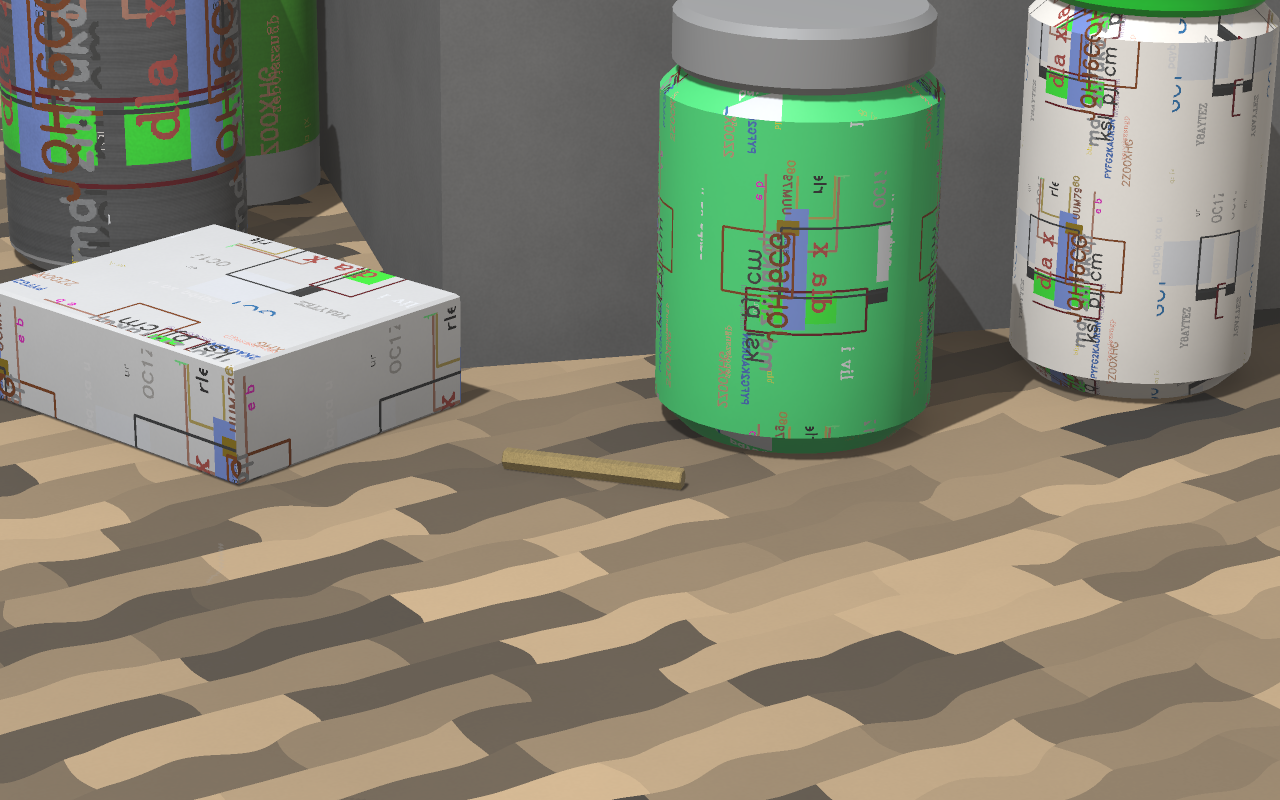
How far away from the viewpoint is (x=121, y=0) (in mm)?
777

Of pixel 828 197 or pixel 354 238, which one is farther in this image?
pixel 354 238

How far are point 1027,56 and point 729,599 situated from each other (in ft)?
0.605

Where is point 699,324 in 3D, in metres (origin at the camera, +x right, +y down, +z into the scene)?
(0.014, -0.017, 0.681)

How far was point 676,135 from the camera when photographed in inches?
26.54

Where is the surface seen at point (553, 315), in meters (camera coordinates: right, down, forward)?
(-0.022, -0.021, 0.743)

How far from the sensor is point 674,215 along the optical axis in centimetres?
68.1

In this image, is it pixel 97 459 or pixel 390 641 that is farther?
pixel 97 459

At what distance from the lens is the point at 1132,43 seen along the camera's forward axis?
69.2 centimetres

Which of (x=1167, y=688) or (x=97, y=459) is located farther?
(x=97, y=459)

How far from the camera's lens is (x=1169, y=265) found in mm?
709

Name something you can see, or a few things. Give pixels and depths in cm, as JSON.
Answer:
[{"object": "jar", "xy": [798, 220], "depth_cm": 66.3}]

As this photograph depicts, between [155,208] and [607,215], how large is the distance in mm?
137

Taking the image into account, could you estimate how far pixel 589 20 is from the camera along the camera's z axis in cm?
72.0

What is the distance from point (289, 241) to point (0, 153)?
0.443ft

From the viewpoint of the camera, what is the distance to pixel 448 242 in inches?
28.72

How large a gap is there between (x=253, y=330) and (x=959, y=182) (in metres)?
0.193

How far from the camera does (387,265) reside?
810mm
